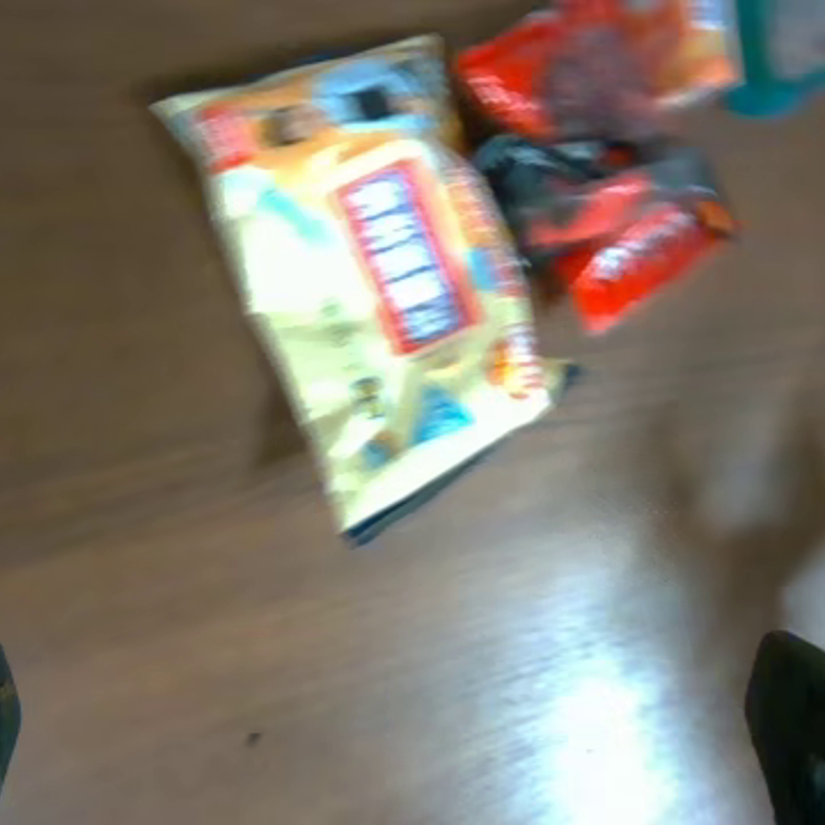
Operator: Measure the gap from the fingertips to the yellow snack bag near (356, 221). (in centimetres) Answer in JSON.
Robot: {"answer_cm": 27.5}
